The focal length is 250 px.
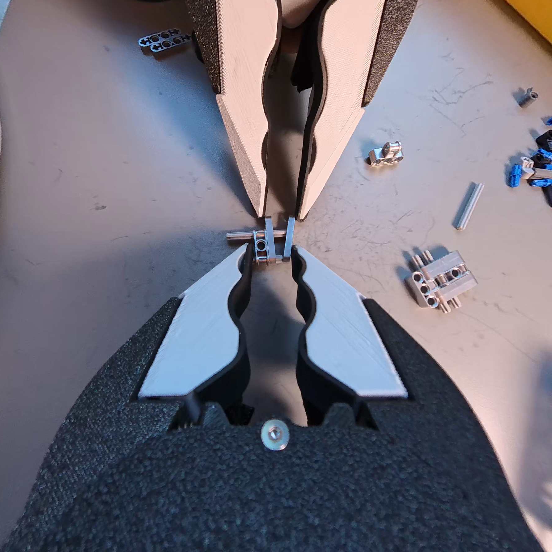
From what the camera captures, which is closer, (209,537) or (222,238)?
(209,537)

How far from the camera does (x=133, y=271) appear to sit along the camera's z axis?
146 mm

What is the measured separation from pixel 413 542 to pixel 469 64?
29.8 cm

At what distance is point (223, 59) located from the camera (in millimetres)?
106

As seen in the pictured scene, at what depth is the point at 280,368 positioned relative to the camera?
0.466ft

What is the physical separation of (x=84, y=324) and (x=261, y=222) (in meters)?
0.117

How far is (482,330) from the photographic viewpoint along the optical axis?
15.7 centimetres

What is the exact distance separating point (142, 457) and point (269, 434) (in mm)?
25

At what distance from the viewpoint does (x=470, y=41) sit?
20.6 cm

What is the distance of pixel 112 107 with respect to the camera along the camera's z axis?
0.543 feet

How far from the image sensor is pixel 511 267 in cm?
16.7

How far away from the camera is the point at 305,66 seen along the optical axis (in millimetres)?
132

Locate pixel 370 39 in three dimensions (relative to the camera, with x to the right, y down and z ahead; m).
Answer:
(0.040, -0.102, 0.107)

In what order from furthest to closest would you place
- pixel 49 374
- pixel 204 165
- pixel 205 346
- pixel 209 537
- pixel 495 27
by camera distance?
pixel 495 27 → pixel 204 165 → pixel 49 374 → pixel 205 346 → pixel 209 537

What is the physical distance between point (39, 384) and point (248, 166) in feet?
0.518

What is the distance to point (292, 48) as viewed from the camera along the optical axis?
142 millimetres

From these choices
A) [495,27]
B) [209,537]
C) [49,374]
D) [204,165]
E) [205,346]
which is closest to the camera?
[209,537]

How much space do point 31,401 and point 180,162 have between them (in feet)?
0.512

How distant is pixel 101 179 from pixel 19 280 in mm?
73

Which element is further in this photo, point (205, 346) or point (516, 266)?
point (516, 266)

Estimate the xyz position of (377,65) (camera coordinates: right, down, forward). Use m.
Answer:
(0.046, -0.095, 0.112)

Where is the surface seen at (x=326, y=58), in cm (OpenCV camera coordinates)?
(2.2, -9.6, 10.9)
